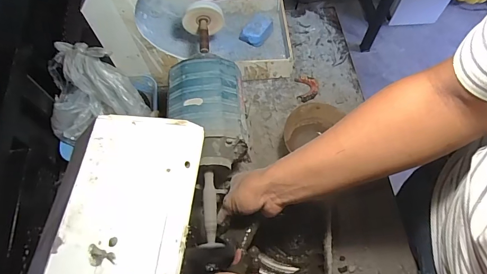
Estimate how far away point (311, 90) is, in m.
0.751
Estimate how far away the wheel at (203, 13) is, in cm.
70.1
